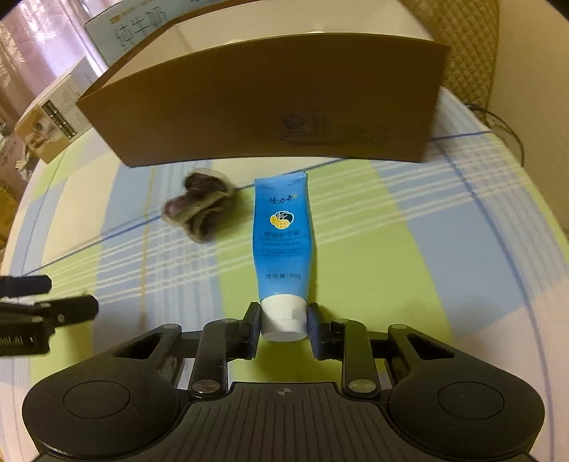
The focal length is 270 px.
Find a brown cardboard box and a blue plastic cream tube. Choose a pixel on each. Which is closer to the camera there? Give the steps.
Brown cardboard box: at (340, 92), depth ≈ 16.6 cm
Blue plastic cream tube: at (281, 220), depth ≈ 20.2 cm
Compare the depths: 16.6 < 20.2
Closer to the camera: brown cardboard box
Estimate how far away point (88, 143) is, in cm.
37.1
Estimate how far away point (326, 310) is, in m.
0.174
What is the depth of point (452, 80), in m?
0.527
